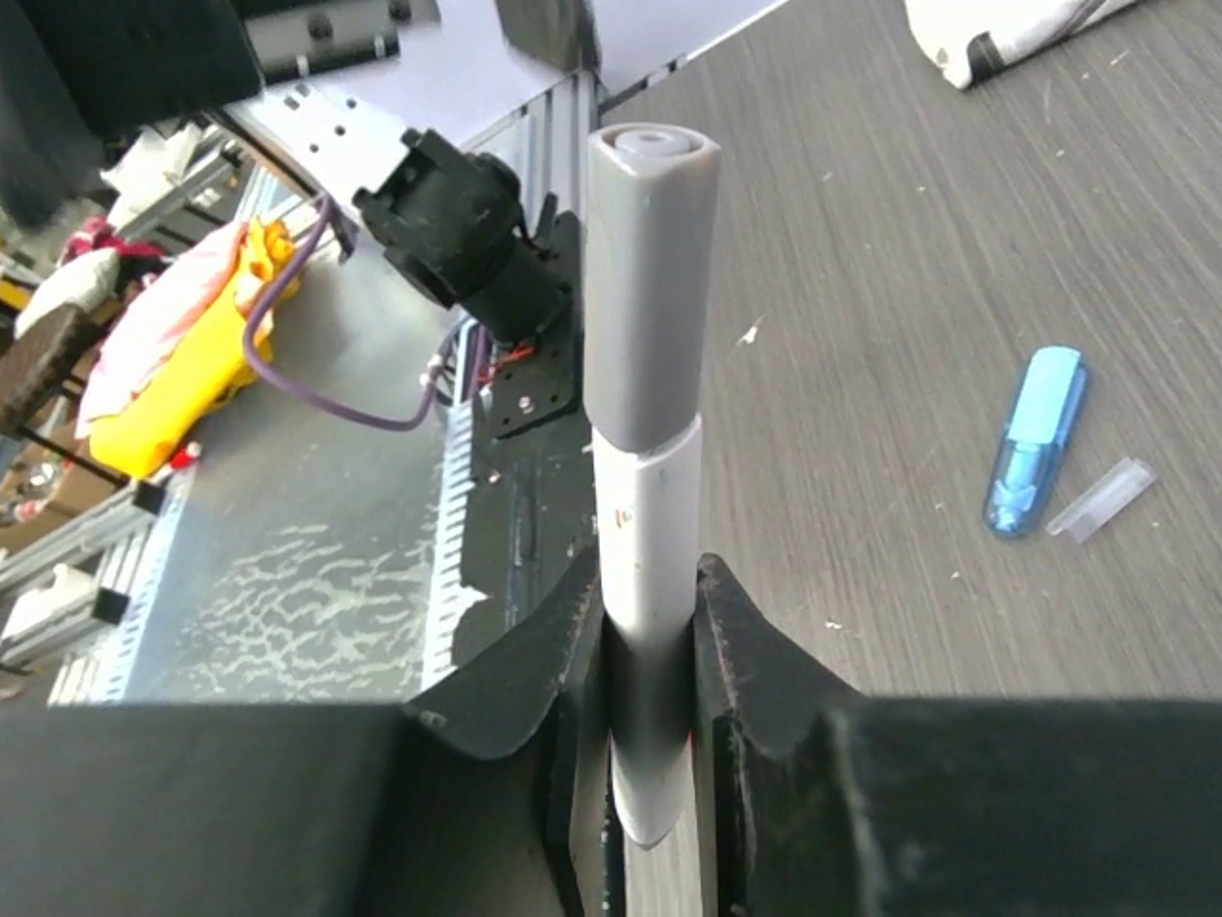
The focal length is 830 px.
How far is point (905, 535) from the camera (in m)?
0.37
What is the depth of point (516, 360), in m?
0.58
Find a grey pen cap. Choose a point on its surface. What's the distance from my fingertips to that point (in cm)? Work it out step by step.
Where the fingertips would meet: pixel (647, 568), depth ≈ 14.9 cm
Grey pen cap: pixel (653, 161), depth ≈ 7.2 cm
Ahead = object depth − fingertip depth = 7.2 − 14.9 = -7.7 cm
Right of the fingertips ≈ 0.2 cm
Down from the fingertips ≈ -4.5 cm
Total distance = √(ahead² + right² + down²) = √((-7.7)² + 0.2² + (-4.5)²) = 8.9 cm
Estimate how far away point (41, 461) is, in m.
2.72
